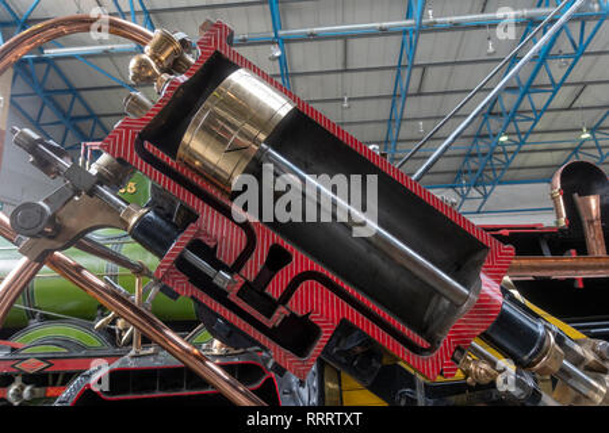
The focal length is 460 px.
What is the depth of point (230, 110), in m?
0.669
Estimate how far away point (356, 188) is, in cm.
76.1
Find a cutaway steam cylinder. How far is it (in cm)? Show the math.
Position in the image: (303, 150)
Opposite edges: (179, 88), (471, 305)
Size in the image = sqrt((471 - 179)**2 + (305 - 88)**2) = 364 px
Real size ~ 60.6 cm
Depth = focal length * real size / size in the image = 460 * 60.6 / 364 = 76.6 cm
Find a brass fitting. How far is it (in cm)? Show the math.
Position in the image: (160, 58)
Opposite edges: (130, 77), (188, 41)
Size in the image = sqrt((188 - 130)**2 + (77 - 41)**2) = 68 px
Real size ~ 11.3 cm
Depth = focal length * real size / size in the image = 460 * 11.3 / 68 = 76.4 cm
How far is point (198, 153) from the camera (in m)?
0.669
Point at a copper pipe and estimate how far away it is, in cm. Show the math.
Position in the image: (154, 329)
Opposite edges: (52, 256), (263, 405)
Size in the image = sqrt((263 - 52)**2 + (405 - 256)**2) = 258 px
Real size ~ 45.0 cm
Depth = focal length * real size / size in the image = 460 * 45.0 / 258 = 80.2 cm
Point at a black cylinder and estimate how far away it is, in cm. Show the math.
Position in the image: (516, 334)
Opposite edges: (500, 313), (536, 357)
Size in the image = sqrt((536 - 500)**2 + (357 - 313)**2) = 57 px
Real size ~ 9.1 cm
Depth = focal length * real size / size in the image = 460 * 9.1 / 57 = 73.4 cm
